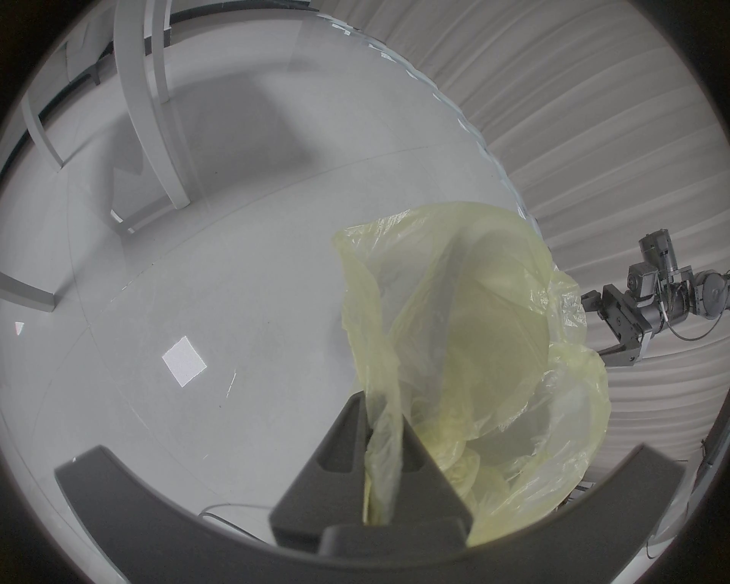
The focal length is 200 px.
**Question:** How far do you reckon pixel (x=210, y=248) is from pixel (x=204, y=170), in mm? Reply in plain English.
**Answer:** About 155mm apart.

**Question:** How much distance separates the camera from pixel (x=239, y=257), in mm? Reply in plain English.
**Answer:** 258mm.

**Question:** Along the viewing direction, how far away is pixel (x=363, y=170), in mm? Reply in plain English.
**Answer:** Close to 390mm.

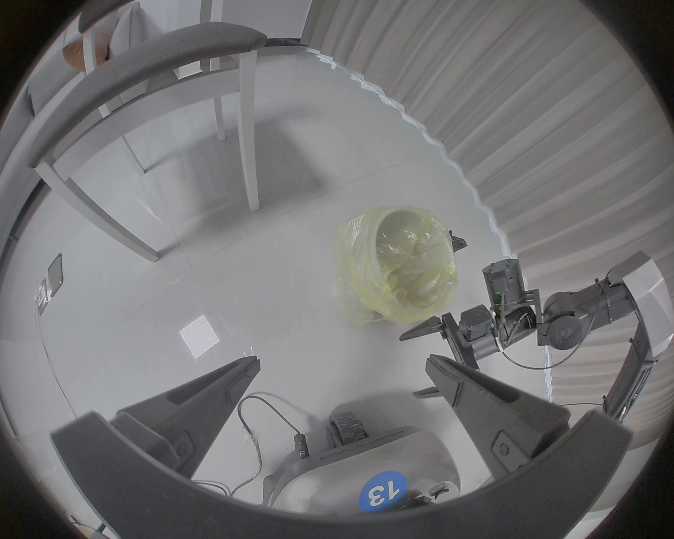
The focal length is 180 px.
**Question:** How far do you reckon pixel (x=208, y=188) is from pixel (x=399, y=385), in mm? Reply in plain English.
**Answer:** About 877mm apart.

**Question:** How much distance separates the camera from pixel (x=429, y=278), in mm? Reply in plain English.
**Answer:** 376mm.

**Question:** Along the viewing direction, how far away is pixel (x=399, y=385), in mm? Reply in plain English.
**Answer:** Close to 510mm.

